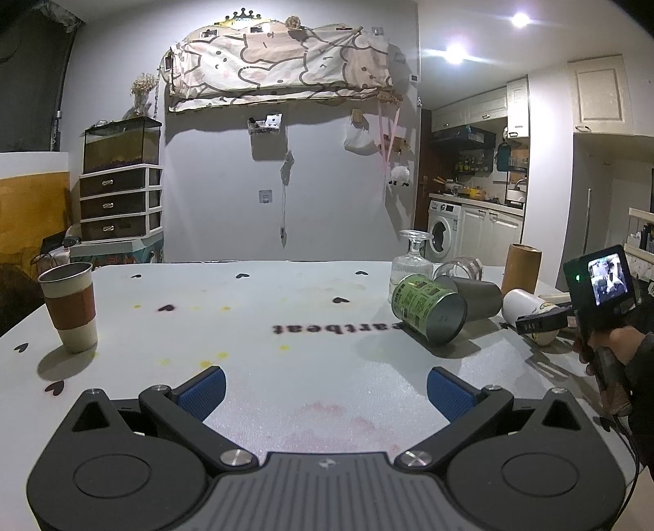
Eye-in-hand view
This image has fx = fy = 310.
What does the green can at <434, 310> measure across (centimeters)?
approximately 6.5 cm
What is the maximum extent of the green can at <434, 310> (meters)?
approximately 0.103 m
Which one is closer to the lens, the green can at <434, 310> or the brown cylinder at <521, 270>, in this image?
the green can
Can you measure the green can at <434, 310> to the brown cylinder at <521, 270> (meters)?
approximately 0.250 m
